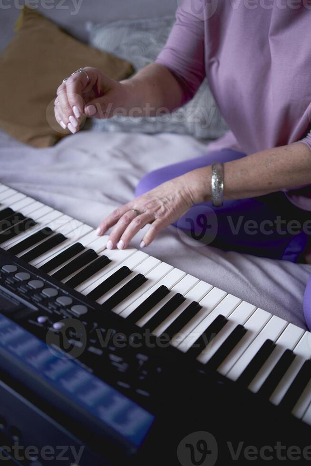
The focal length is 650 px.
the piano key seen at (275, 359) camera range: 0.85 m
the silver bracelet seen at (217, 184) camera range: 1.06 m
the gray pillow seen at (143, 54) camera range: 1.51 m
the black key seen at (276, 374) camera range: 0.83 m
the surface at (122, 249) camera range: 1.00 m
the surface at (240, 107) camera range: 1.18 m
